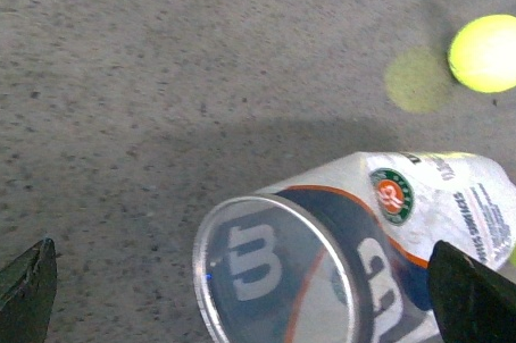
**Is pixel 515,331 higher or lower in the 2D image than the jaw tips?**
Lower

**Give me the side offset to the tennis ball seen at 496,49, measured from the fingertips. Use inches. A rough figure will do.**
Right 10 inches

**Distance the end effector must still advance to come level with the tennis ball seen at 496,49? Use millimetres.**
Roughly 300 millimetres

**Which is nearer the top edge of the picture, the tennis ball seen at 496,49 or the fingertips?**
The tennis ball seen at 496,49

